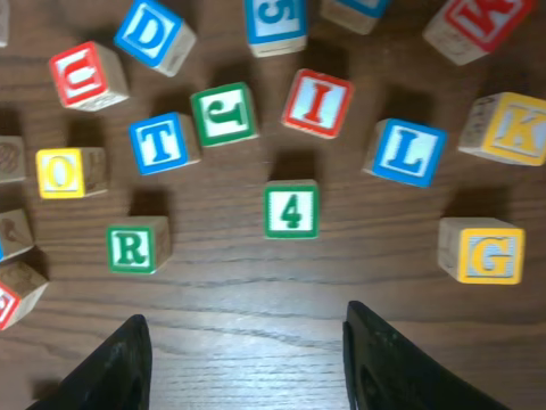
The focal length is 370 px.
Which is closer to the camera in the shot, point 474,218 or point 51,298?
point 474,218

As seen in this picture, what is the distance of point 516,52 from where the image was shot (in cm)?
21.6

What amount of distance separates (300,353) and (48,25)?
27.6 centimetres

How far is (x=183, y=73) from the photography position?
22.7cm

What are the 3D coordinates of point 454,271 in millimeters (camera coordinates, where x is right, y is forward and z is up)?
(98, 211, -36)

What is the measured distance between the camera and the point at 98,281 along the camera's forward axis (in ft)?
0.83

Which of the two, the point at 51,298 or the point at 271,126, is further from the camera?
the point at 51,298

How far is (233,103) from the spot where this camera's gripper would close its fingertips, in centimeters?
13.9

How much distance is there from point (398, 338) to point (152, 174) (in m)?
0.20

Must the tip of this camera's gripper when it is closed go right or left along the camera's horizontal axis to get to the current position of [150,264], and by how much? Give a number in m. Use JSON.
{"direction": "left", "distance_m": 0.064}

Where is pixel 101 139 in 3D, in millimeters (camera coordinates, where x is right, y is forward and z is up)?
(-115, 237, 44)

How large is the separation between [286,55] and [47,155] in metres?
0.16

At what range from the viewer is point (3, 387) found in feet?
0.90

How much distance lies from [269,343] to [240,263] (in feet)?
0.19

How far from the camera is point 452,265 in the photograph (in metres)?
0.21

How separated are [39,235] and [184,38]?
0.17m

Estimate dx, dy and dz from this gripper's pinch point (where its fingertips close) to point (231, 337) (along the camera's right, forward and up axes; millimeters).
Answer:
(-19, 159, -57)

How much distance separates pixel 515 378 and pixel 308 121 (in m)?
0.21

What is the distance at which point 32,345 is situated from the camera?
0.871ft

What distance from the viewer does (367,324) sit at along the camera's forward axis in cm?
8.2

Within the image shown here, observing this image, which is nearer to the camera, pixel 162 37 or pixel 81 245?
pixel 162 37

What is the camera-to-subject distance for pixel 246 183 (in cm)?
23.6

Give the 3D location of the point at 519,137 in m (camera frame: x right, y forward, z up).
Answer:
(0.121, 0.193, 0.033)

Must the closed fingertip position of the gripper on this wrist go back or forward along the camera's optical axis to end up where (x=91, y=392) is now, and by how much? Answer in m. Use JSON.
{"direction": "back", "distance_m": 0.035}

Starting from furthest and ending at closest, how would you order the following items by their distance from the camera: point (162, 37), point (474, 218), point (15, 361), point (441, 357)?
point (15, 361), point (441, 357), point (474, 218), point (162, 37)

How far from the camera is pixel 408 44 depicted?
0.717ft

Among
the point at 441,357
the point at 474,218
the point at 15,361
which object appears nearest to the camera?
the point at 474,218
